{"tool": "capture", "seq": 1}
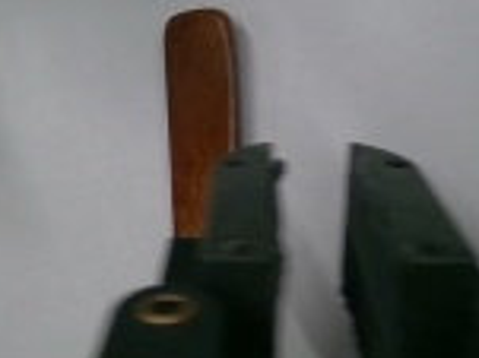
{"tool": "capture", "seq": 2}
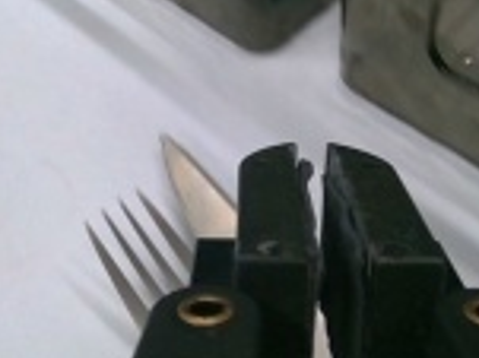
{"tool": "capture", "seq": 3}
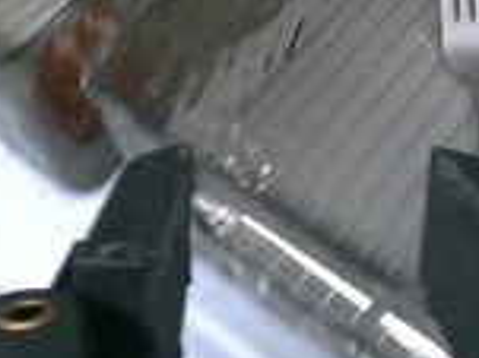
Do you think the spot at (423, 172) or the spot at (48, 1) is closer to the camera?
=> The closer one is the spot at (423, 172).
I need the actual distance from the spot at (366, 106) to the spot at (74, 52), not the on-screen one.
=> Around 11.0 cm, point to point.
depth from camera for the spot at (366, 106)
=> Approximately 25.6 cm.
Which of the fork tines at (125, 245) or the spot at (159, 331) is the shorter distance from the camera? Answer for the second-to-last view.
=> That would be the spot at (159, 331).
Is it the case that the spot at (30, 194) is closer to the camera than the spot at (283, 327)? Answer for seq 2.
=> no
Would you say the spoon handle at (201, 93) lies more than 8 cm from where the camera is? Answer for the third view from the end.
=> yes
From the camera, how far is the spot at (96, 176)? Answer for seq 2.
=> Maybe 21.4 cm.
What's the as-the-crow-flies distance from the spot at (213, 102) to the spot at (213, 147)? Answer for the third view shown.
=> Around 1.8 cm.
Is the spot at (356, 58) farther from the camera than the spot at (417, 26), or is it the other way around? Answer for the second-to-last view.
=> My answer is the spot at (356, 58).
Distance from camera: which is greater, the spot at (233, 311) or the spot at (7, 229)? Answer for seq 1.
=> That's the spot at (7, 229).
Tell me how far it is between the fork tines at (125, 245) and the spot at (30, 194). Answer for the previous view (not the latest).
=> 3.7 cm or so.
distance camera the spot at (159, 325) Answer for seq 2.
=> 6.7 cm or so.
